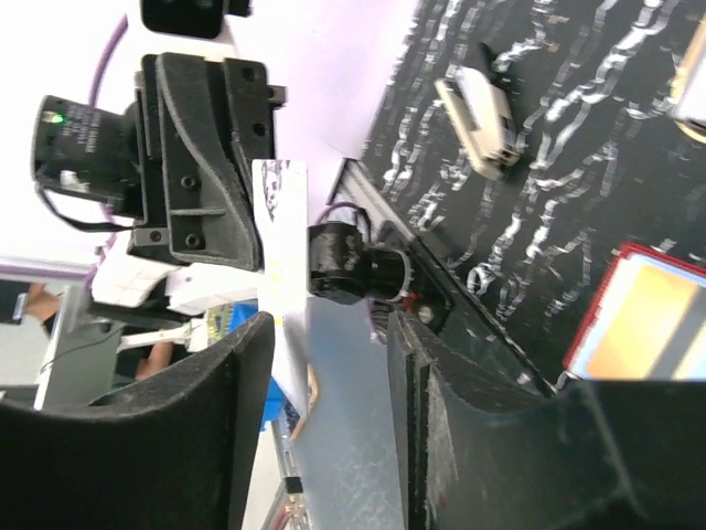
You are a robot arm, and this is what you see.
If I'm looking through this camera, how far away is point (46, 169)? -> 25.9 centimeters
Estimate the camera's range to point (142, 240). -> 22.6 centimeters
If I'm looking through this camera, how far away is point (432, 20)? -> 58.7 centimeters
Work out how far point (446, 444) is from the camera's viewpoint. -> 7.5 centimeters
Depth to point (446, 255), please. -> 48.9 centimeters
